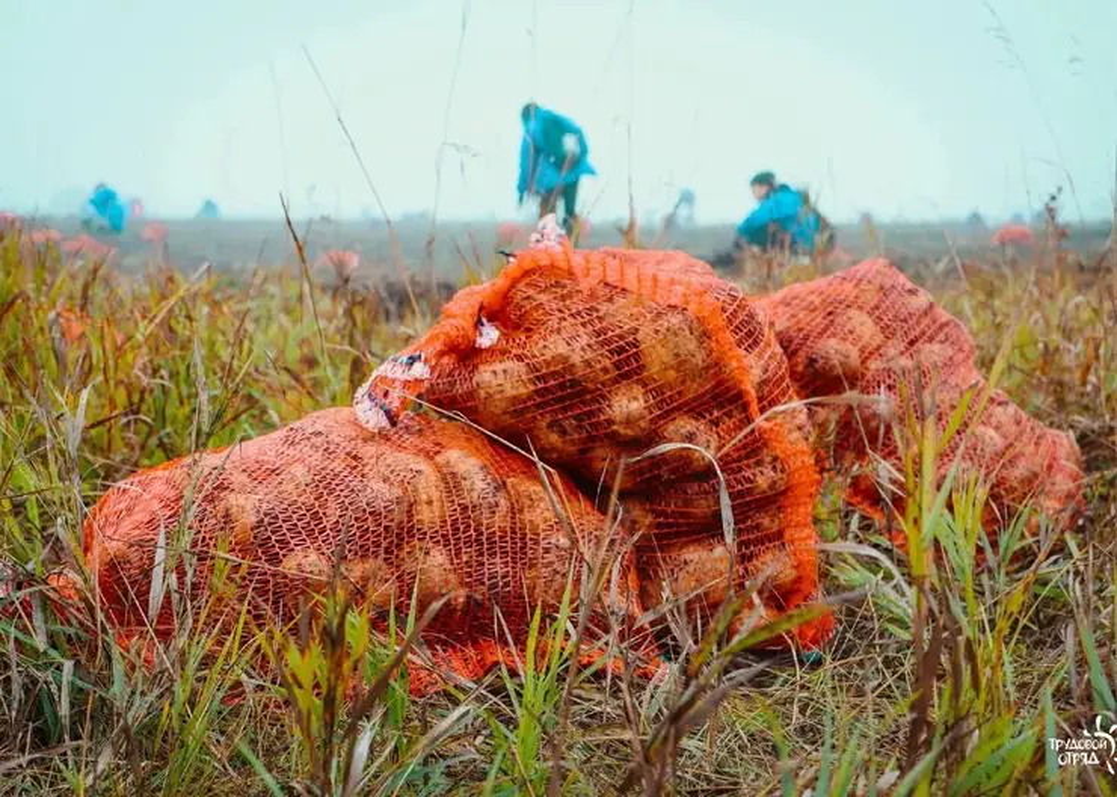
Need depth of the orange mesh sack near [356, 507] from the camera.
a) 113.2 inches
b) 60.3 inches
b
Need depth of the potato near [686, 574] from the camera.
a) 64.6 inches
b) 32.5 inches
a
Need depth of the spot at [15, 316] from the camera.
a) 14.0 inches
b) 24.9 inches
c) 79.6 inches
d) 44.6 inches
c
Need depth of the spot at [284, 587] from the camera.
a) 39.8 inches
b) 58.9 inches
b
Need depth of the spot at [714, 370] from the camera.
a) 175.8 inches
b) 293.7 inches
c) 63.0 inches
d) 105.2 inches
c
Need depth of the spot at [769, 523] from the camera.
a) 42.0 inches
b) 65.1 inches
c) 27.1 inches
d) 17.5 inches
b
